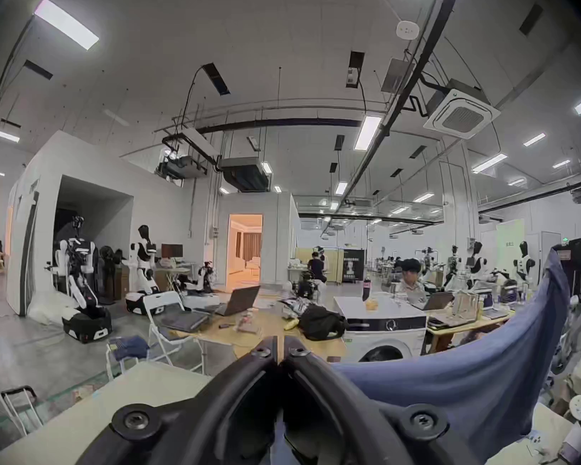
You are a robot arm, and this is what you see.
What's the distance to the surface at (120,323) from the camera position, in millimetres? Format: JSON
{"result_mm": 2122}

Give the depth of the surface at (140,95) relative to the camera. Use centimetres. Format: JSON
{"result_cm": 371.3}

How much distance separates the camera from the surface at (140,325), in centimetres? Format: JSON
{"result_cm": 224.7}

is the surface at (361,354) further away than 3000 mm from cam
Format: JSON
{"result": false}

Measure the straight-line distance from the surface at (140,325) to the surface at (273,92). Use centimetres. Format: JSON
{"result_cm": 579.4}

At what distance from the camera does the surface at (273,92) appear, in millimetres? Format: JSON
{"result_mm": 4471}

